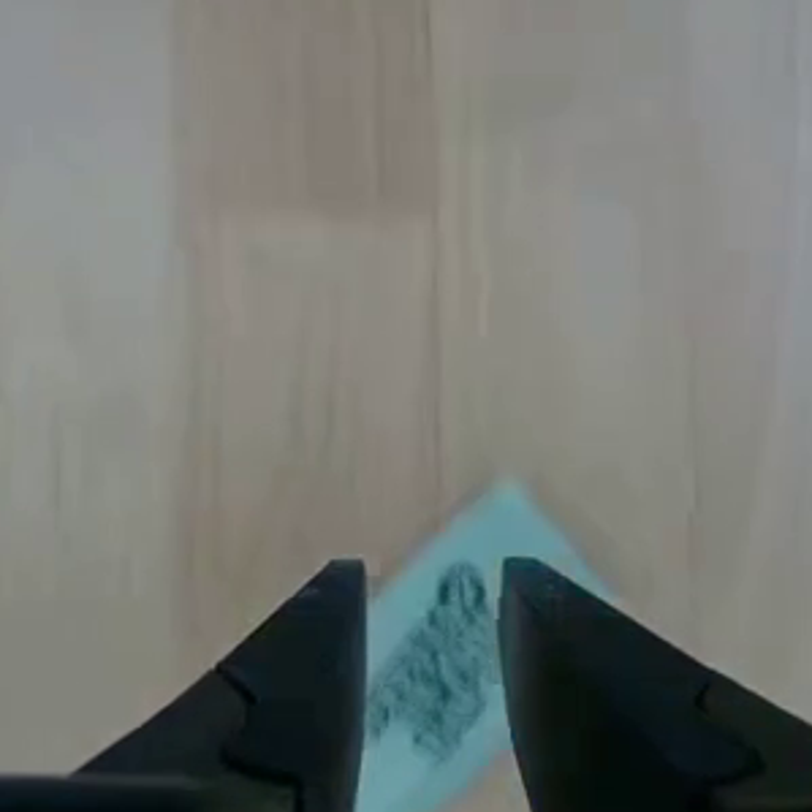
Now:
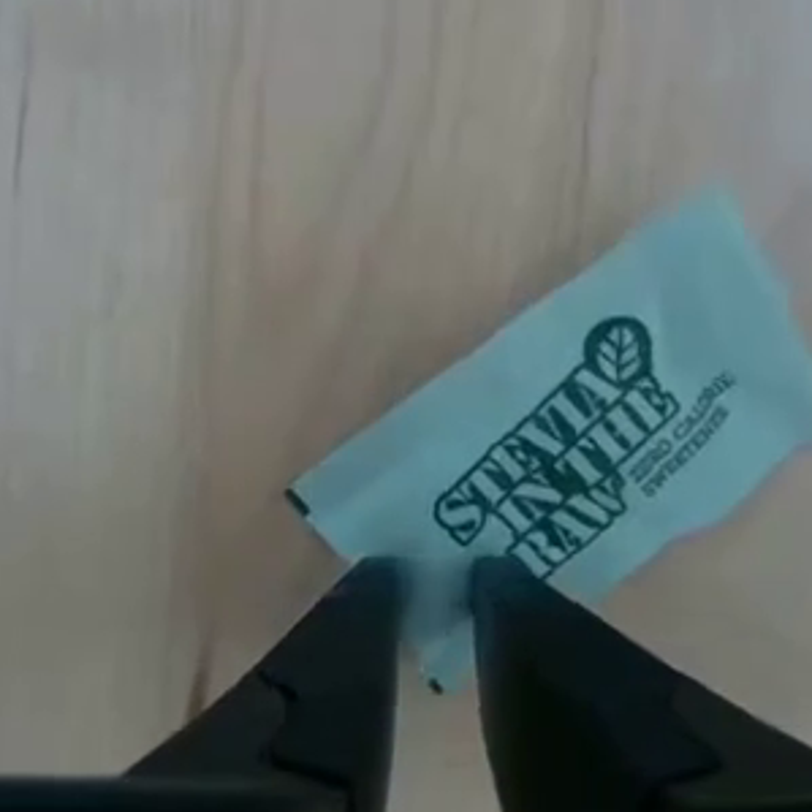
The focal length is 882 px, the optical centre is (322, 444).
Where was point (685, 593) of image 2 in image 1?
hidden
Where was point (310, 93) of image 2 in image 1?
[261, 479]
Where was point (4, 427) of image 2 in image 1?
[82, 705]
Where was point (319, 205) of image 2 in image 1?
[271, 545]
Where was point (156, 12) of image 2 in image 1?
[162, 440]
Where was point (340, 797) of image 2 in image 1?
on the gripper
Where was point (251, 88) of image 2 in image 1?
[224, 479]
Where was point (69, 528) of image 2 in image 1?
hidden
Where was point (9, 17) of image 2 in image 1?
[73, 452]
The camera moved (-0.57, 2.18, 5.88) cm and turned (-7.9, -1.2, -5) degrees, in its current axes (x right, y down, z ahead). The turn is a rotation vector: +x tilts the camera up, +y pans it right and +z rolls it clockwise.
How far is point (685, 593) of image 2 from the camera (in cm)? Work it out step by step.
Match in image 1: hidden, so can't triangulate
Depth by eye ≈ 10.3 cm
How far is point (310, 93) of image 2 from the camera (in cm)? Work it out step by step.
Match in image 1: (261, 479)
Lens distortion: small
Without the rotation = (261, 479) rotated by (7.9, 1.2, 5) degrees = (282, 353)
Shift in y = 353 − 93 = 260 px
Pixels from centre = 353 − 444 = -91 px
Depth = (focal length × move down − pixels from centre × move ahead) ÷ shift = (882 × 2.18 − (-91) × 5.88) ÷ 260 = (1922.76 − (-535.08)) ÷ 260 = 2457.84 ÷ 260 = 9.5 cm
